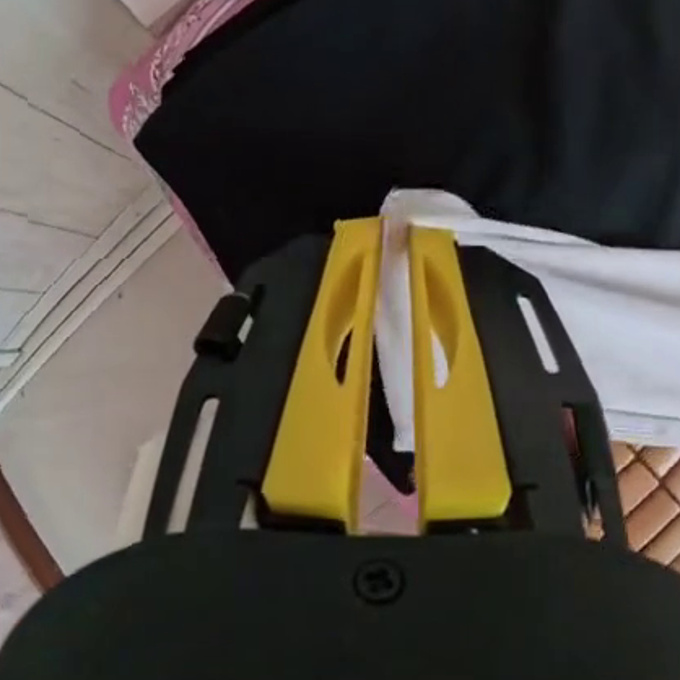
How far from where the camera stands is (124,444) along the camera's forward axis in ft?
3.787

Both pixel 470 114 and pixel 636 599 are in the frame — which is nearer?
pixel 636 599

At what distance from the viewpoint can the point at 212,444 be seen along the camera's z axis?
3.00 inches

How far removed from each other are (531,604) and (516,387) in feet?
0.128

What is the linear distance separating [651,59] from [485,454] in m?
0.316

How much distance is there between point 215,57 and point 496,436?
1.095 ft

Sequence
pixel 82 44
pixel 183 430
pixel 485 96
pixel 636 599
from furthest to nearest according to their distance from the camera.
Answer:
pixel 82 44 > pixel 485 96 > pixel 183 430 > pixel 636 599

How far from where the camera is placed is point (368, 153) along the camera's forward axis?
276 mm

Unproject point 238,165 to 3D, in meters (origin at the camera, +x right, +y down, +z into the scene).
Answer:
(-0.073, -0.117, 0.296)

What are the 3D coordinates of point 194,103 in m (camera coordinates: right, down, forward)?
(-0.112, -0.166, 0.297)

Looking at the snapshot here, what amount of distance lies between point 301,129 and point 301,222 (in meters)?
0.063

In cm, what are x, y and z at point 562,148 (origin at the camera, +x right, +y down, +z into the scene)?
(14.1, -11.6, 24.9)

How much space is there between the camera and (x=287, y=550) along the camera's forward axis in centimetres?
5.9

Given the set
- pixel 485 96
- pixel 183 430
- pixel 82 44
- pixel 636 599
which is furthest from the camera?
pixel 82 44

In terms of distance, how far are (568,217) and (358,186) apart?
13.5cm

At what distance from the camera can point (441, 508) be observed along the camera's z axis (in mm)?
68

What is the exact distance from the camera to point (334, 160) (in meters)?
0.281

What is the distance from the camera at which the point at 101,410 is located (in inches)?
45.94

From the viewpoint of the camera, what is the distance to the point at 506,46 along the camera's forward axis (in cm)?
24.6

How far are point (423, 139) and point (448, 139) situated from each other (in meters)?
0.016

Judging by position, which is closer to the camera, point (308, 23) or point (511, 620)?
point (511, 620)

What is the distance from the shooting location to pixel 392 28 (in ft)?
0.849

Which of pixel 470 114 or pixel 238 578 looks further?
pixel 470 114
